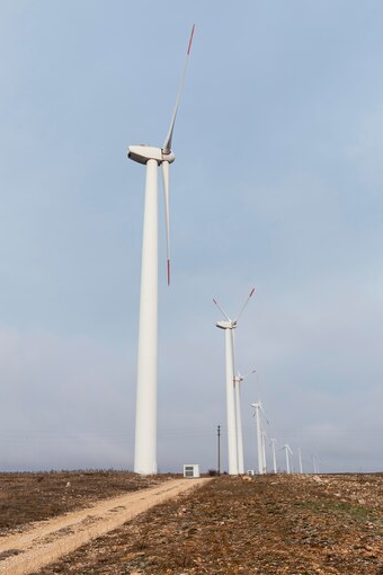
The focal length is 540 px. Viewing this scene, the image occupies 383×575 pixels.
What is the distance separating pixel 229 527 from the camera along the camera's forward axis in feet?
71.7

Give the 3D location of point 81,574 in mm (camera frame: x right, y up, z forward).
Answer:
(-3207, -8364, 16057)

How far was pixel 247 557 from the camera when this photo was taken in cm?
1648

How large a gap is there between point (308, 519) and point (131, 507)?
1144 centimetres

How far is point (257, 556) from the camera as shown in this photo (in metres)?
16.5

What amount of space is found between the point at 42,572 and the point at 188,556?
4.40m

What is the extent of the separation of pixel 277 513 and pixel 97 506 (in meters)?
12.1

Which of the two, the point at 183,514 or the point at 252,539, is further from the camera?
the point at 183,514

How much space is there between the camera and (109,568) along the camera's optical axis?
16.4m

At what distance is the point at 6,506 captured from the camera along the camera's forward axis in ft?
99.8

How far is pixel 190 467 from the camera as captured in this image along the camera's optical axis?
218 ft

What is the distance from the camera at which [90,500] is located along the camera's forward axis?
115 ft

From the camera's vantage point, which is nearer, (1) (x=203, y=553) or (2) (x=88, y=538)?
(1) (x=203, y=553)

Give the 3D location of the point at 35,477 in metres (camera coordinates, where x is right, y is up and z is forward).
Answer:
(-14.17, -17.22, 49.64)

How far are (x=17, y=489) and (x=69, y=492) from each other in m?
4.43

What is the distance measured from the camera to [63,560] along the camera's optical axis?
58.7 ft

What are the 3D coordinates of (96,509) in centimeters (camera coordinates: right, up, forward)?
(-535, -1244, 3079)

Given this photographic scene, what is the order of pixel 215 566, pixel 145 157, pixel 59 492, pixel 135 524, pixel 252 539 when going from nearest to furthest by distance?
1. pixel 215 566
2. pixel 252 539
3. pixel 135 524
4. pixel 59 492
5. pixel 145 157

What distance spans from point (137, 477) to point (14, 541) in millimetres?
29726

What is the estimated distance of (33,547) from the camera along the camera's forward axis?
20.3 meters

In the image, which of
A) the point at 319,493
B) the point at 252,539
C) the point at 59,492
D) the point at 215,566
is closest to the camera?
the point at 215,566

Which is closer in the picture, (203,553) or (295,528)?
(203,553)

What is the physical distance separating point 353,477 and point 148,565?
106ft
